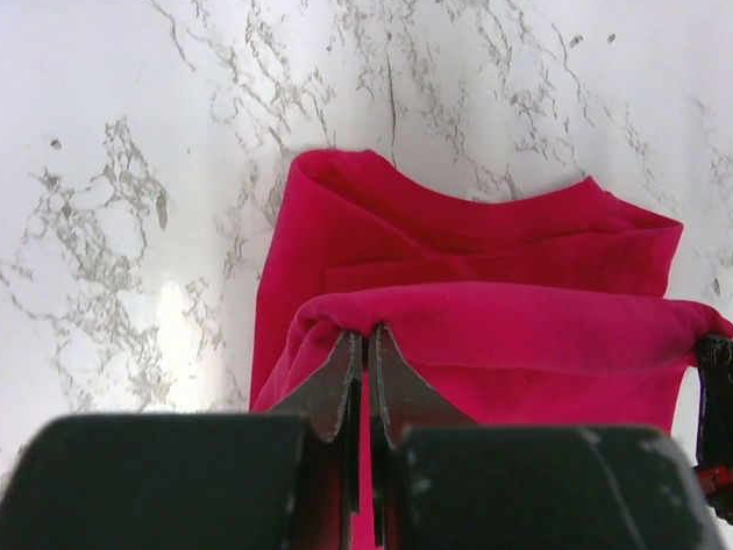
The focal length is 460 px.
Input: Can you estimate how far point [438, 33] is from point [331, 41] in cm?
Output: 7
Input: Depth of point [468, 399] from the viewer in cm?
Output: 24
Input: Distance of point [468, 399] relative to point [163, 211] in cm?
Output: 20
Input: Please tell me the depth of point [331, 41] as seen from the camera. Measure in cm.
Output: 26
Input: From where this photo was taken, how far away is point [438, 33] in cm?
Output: 27
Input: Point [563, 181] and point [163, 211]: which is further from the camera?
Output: point [563, 181]
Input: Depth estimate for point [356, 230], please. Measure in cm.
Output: 26
